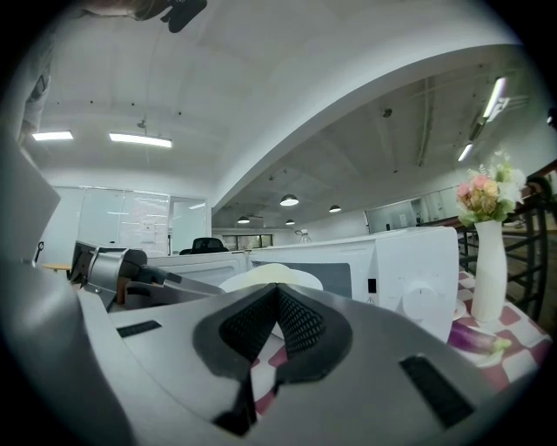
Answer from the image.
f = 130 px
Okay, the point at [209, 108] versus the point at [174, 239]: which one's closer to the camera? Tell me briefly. I'd say the point at [209, 108].
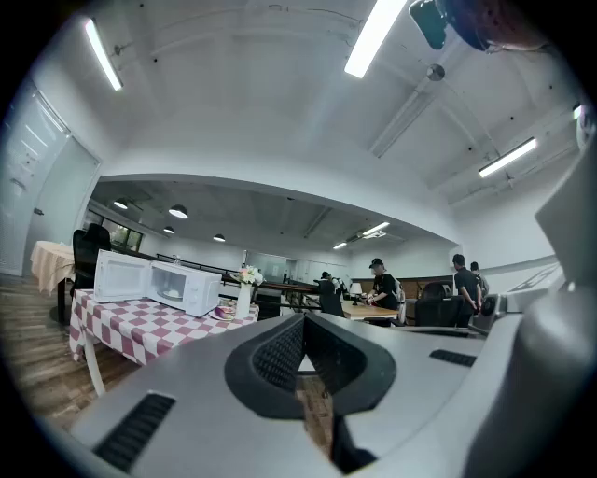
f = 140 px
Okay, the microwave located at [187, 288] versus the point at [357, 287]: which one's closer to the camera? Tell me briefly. I'd say the microwave located at [187, 288].
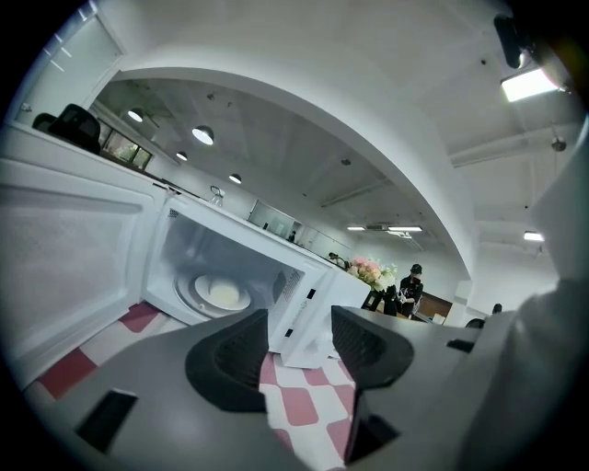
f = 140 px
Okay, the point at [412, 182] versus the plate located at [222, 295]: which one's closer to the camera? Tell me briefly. I'd say the plate located at [222, 295].
